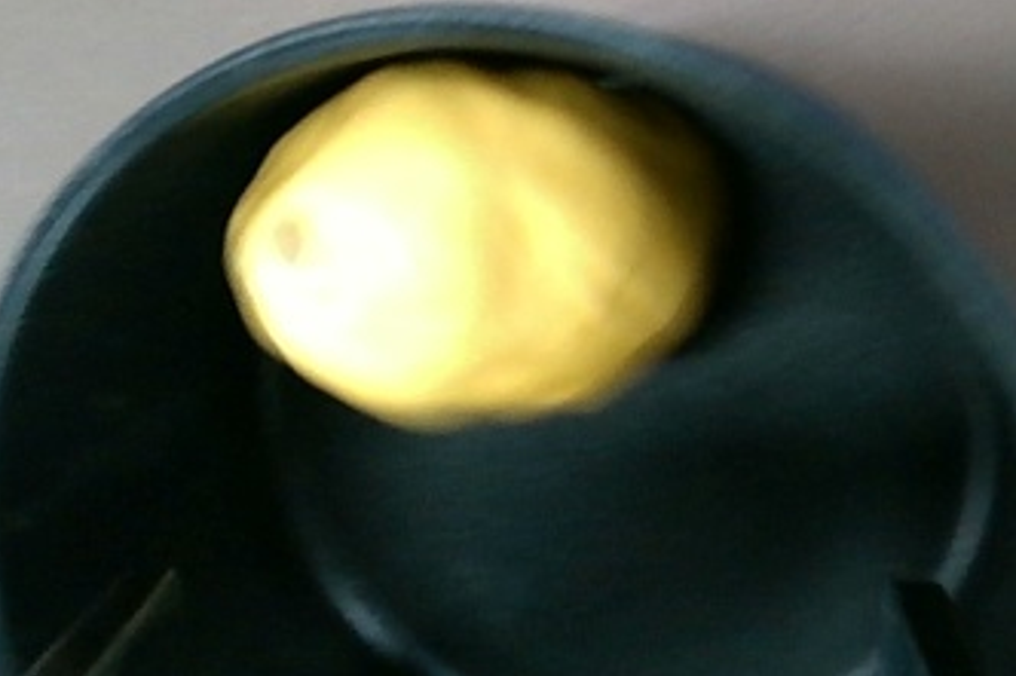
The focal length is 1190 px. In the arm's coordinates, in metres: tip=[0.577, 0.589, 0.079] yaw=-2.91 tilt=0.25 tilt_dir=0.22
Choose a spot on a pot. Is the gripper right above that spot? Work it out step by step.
Pot: pixel (858, 445)
Where the gripper would land: (649, 442)
Error right in the image ≈ 0.040 m
Error up in the image ≈ 0.002 m
Image right, in the arm's axes = (cos(yaw), sin(yaw)) = (cos(-2.91), sin(-2.91)) = (-0.973, -0.230)
Image up, in the arm's axes = (-sin(yaw), cos(yaw)) = (0.230, -0.973)
Move = error right × image right + error up × image up = 0.040 × (-0.973, -0.230) + 0.002 × (0.230, -0.973) = (-0.038, -0.011) m
Target = tip + move = (0.577, 0.589) + (-0.038, -0.011) = (0.539, 0.578) m
Distance to move = √((-0.038)² + (-0.011)²) = 0.040 m
Lined up (within 0.02 m)? 0.040 ≥ 0.02, so no
